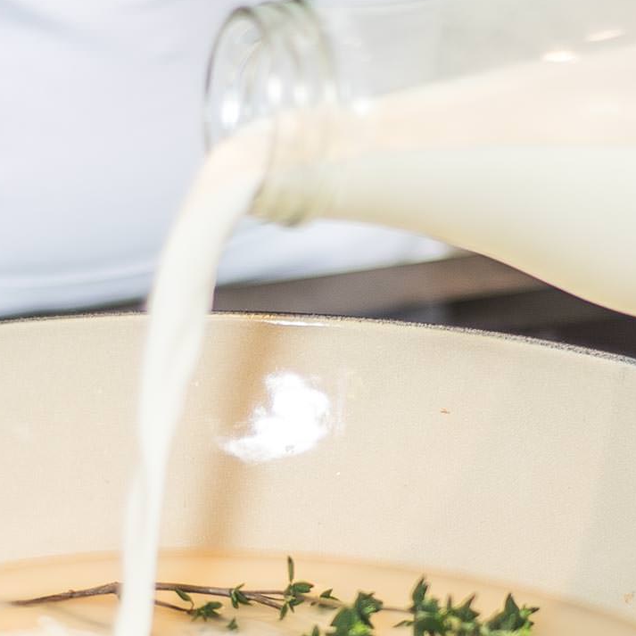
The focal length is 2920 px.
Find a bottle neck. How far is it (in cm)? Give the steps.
Position in the image: (276, 99)
Endpoints: (266, 3), (292, 224)
Size in pixels = sqrt((292 - 266)^2 + (224 - 3)^2) = 223 px
Physical size: about 4.2 cm
Depth = focal length * physical size / size in pixels = 2920 * 4.2 / 223 = 55.0 cm
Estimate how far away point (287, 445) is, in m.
0.621
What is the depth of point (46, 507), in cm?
61.5
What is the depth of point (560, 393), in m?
0.597
